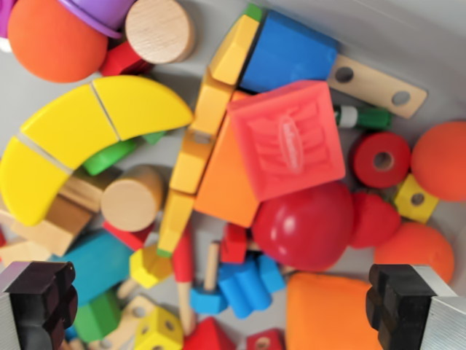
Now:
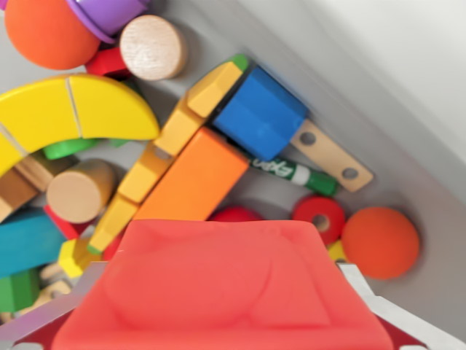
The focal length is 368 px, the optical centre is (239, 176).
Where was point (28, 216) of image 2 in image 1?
[90, 239]
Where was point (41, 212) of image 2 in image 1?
[101, 232]
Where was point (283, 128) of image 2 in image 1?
[319, 67]
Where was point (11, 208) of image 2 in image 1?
[71, 235]
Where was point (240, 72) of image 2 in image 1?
[257, 22]
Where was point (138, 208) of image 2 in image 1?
[195, 198]
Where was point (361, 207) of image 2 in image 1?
[422, 131]
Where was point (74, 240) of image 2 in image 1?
[140, 250]
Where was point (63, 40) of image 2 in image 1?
[72, 46]
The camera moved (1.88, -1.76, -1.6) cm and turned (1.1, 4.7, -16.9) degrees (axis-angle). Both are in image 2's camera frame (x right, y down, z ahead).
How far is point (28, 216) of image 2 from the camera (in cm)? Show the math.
Same point in image 1: (90, 239)
Lens distortion: small
Corrected for the turn = (90, 239) rotated by (-1.1, -4.7, 16.9) degrees = (40, 196)
Disparity in y = 196 − 216 = -20 px
Pixels from centre = 196 − 176 = 20 px
Depth = (focal length × move down − pixels from centre × move ahead) ÷ disparity = (368 × (-1.76) − 20 × (-1.6)) ÷ (-20) = (-647.68 − (-32)) ÷ (-20) = -615.68 ÷ (-20) = 30.8 cm
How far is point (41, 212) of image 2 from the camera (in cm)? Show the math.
Same point in image 1: (101, 232)
Lens distortion: small
Corrected for the turn = (101, 232) rotated by (-1.1, -4.7, 16.9) degrees = (54, 193)
Disparity in y = 193 − 212 = -19 px
Pixels from centre = 193 − 176 = 17 px
Depth = (focal length × move down − pixels from centre × move ahead) ÷ disparity = (368 × (-1.76) − 17 × (-1.6)) ÷ (-19) = (-647.68 − (-27.2)) ÷ (-19) = -620.48 ÷ (-19) = 32.7 cm
